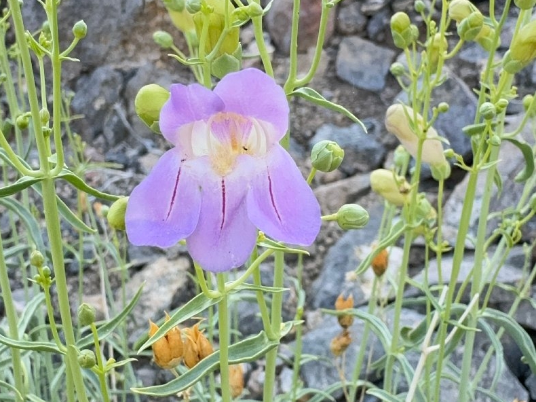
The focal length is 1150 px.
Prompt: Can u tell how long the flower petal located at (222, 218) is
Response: about 1.8 cm

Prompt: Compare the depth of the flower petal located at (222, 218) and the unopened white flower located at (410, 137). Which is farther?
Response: the unopened white flower

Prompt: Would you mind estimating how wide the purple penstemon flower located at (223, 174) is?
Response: about 3.1 cm

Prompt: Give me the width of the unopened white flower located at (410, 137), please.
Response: about 0.7 cm

